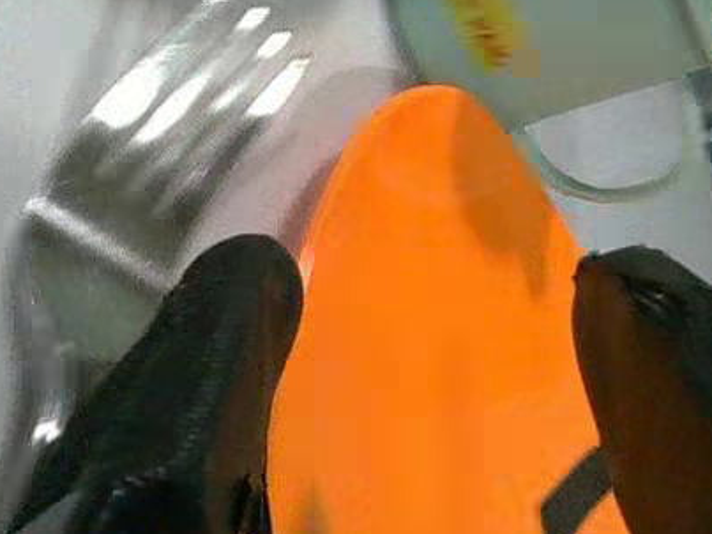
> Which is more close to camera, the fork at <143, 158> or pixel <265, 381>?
Pixel <265, 381>
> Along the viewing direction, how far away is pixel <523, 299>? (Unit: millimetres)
229 mm
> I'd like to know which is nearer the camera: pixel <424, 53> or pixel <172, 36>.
Pixel <172, 36>
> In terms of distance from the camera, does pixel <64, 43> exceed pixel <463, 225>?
No
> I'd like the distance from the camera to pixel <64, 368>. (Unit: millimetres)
115 mm
